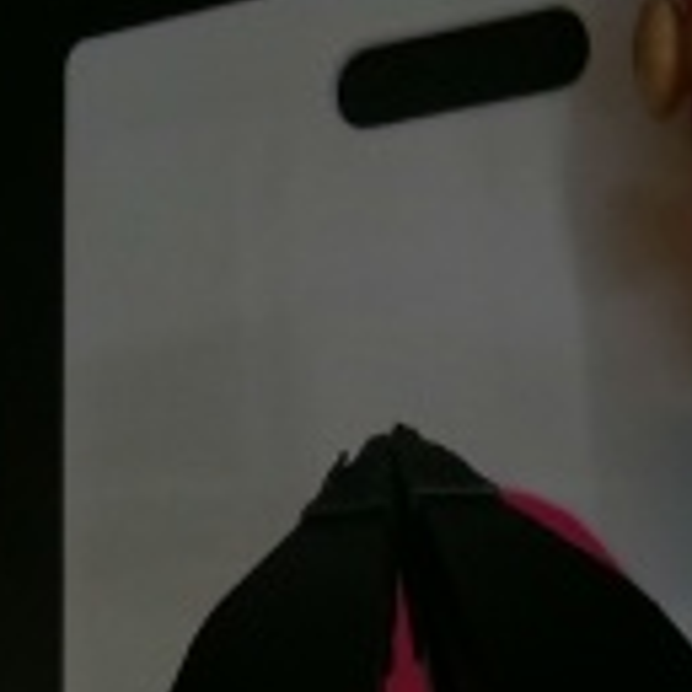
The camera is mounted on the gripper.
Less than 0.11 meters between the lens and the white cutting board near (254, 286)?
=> Nope
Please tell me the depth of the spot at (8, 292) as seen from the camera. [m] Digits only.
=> 0.278
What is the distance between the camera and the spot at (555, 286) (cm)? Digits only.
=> 24.0
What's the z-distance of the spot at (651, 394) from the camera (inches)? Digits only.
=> 9.0
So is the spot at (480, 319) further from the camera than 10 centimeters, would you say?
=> Yep
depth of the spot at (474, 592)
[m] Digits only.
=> 0.091
